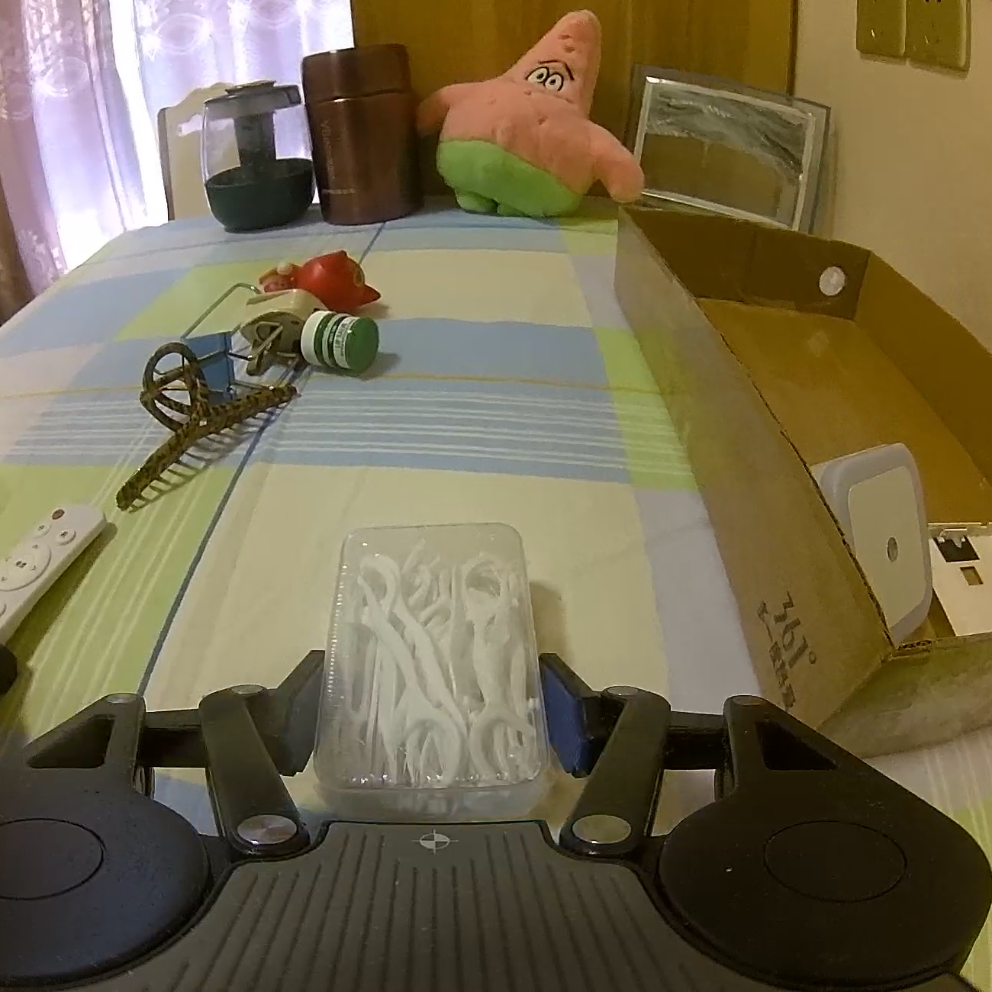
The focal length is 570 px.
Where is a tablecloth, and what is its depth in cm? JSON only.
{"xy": [512, 428], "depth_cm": 26.0}
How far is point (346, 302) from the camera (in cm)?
33.9
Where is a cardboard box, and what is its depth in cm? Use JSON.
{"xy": [810, 493], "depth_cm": 12.6}
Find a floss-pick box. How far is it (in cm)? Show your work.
Position in the image: (432, 649)
Endpoints: (324, 672), (539, 672)
Size in pixels = 539 − 324 = 215 px
Physical size ≈ 4.9 cm
Depth = focal length × physical size / size in pixels = 570 × 4.9 / 215 = 13.0 cm
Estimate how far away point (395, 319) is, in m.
0.349
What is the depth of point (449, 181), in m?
0.498
